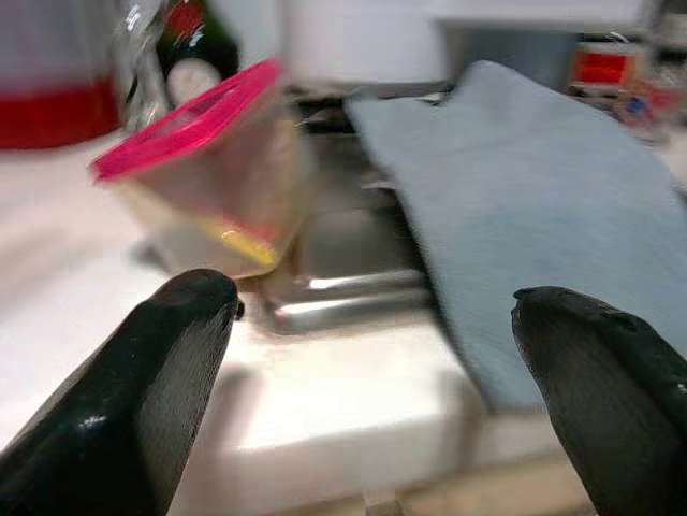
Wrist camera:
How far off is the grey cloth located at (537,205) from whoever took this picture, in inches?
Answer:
around 7.5 inches
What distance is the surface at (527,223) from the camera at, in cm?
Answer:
around 18.4 centimeters
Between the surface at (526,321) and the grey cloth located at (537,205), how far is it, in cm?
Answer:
around 11.2 centimeters
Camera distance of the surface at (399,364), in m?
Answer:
around 0.160 meters
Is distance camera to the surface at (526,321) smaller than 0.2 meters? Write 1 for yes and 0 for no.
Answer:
1
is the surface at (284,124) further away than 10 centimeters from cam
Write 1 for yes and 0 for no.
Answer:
1
